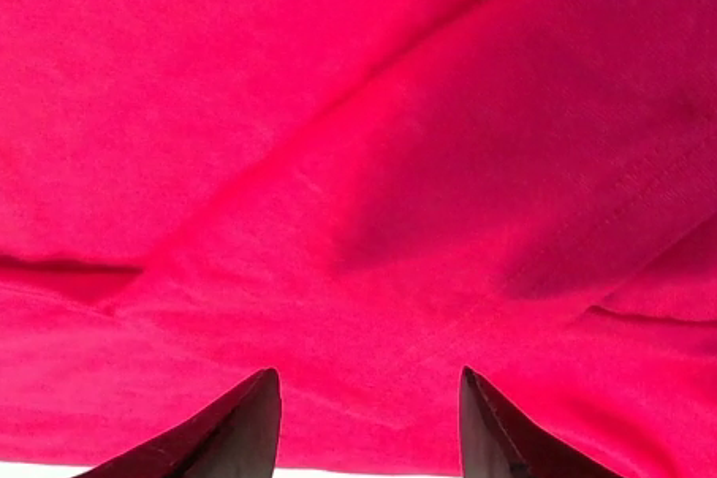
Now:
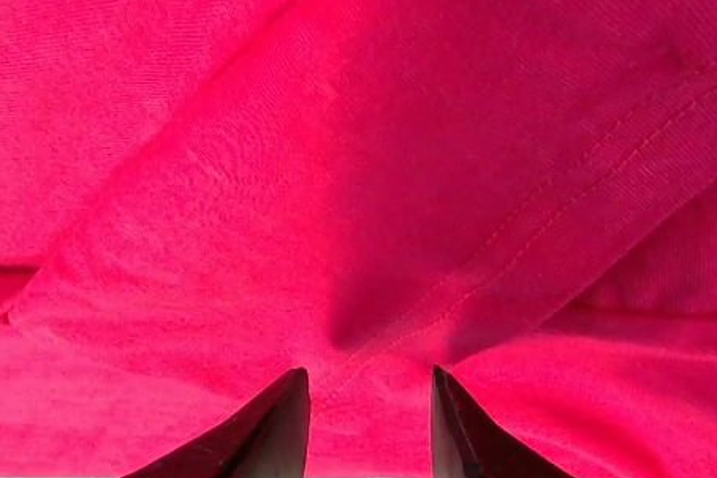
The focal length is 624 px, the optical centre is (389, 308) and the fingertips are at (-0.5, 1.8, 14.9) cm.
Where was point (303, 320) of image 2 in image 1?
[369, 319]
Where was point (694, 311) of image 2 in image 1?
[700, 318]
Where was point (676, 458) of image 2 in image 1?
[685, 452]
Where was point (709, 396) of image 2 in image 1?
[715, 395]
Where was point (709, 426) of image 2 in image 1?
[714, 422]
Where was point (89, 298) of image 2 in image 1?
[189, 293]
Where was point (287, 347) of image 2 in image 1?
[352, 343]
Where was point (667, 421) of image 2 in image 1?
[677, 418]
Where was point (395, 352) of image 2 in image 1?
[446, 353]
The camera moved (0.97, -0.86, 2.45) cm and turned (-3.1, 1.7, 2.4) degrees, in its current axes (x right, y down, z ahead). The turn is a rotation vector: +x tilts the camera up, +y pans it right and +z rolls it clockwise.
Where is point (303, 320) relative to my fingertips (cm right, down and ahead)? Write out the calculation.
Match in image 1: (369, 319)
Lens distortion: small
With the camera's turn undone = (369, 319) rotated by (3.1, -1.7, -2.4) degrees = (350, 286)
Disparity in x = 350 − 303 = 47 px
Pixels from centre = 350 − 389 = -39 px
Depth = (focal length × move right − pixels from centre × move ahead) ÷ disparity = (624 × 0.97 − (-39) × 2.45) ÷ 47 = (605.28 − (-95.55)) ÷ 47 = 700.83 ÷ 47 = 14.9 cm
Right of the camera = (x − centre x) × depth ÷ focal length = (303 − 389) × 14.9 ÷ 624 = -2.1 cm
Down from the camera = (y − centre y) × depth ÷ focal length = (320 − 308) × 14.9 ÷ 624 = 0.3 cm
Offset = (right, down, depth) − fingertips = (-2.1, 0.3, 14.9) − (-0.5, 1.8, 14.9) = (-1.6, -1.5, 0.0) cm
Between the fingers? maybe
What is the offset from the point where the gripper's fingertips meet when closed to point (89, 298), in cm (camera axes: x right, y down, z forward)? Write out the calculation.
Match in image 1: (189, 293)
Lens distortion: small
With the camera's turn undone = (189, 293) rotated by (3.1, -1.7, -2.4) degrees = (167, 268)
Disparity in x = 167 − 89 = 78 px
Pixels from centre = 167 − 389 = -222 px
Depth = (focal length × move right − pixels from centre × move ahead) ÷ disparity = (624 × 0.97 − (-222) × 2.45) ÷ 78 = (605.28 − (-543.9)) ÷ 78 = 1149.18 ÷ 78 = 14.7 cm
Right of the camera = (x − centre x) × depth ÷ focal length = (89 − 389) × 14.7 ÷ 624 = -7.1 cm
Down from the camera = (y − centre y) × depth ÷ focal length = (298 − 308) × 14.7 ÷ 624 = -0.2 cm
Offset = (right, down, depth) − fingertips = (-7.1, -0.2, 14.7) − (-0.5, 1.8, 14.9) = (-6.6, -2.0, -0.2) cm
Between the fingers? no
